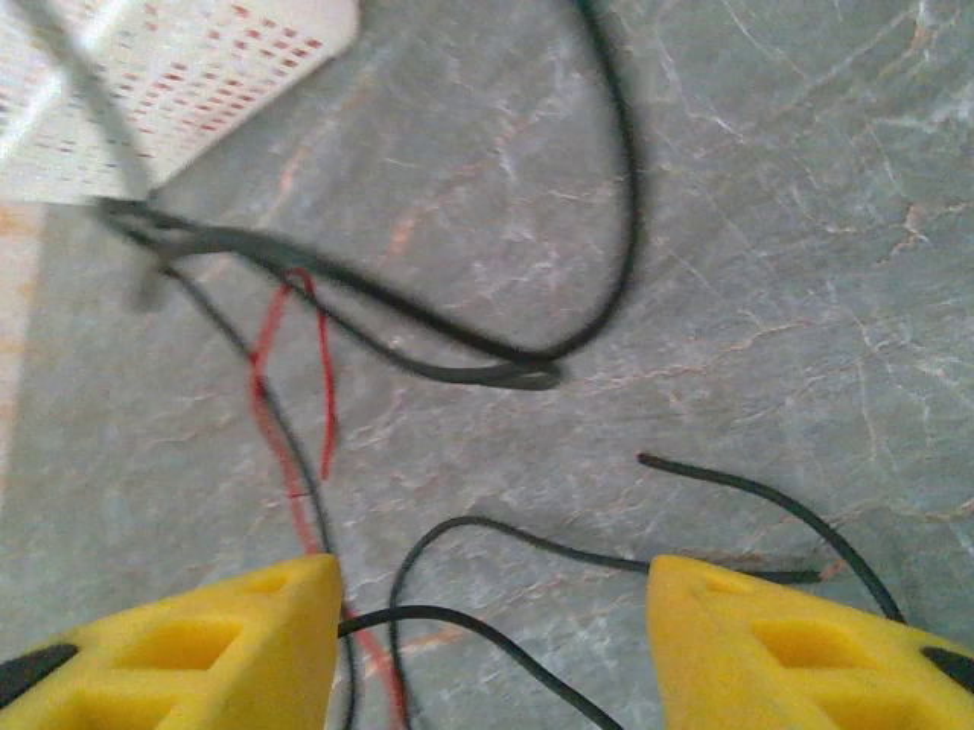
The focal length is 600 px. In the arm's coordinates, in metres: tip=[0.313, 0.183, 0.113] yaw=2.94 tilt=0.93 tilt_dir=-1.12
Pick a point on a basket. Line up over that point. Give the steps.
Basket: at (187, 67)
Where the gripper would land: (712, 547)
Error right in the picture ≈ -0.222 m
Error up in the picture ≈ 0.228 m
Picture right, in the arm's axes = (cos(yaw), sin(yaw)) = (cos(2.94), sin(2.94)) = (-0.980, 0.200)
Picture up, in the arm's axes = (-sin(yaw), cos(yaw)) = (-0.200, -0.980)
Move = error right × picture right + error up × picture up = -0.222 × (-0.980, 0.200) + 0.228 × (-0.200, -0.980) = (0.172, -0.268) m
New position = tip + move = (0.313, 0.183) + (0.172, -0.268) = (0.485, -0.085) m
Distance to move = √(0.172² + (-0.268)²) = 0.318 m
Lined up already (within 0.02 m)? 0.318 ≥ 0.02, so no
